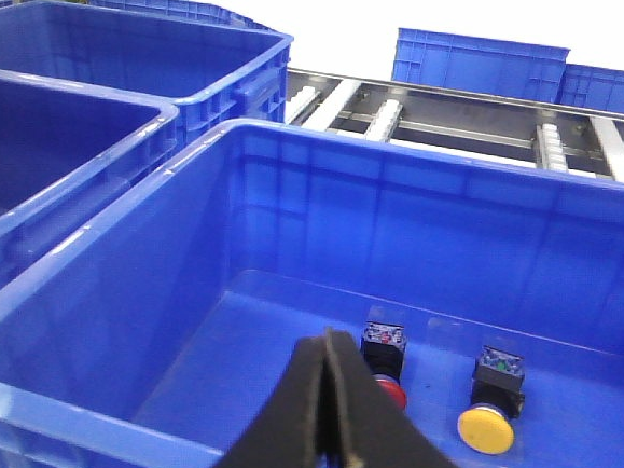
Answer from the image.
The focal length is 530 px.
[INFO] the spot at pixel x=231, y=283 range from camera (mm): 507
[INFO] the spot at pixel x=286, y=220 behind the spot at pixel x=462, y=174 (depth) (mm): 75
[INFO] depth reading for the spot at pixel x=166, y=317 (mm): 398
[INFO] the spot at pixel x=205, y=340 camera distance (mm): 448
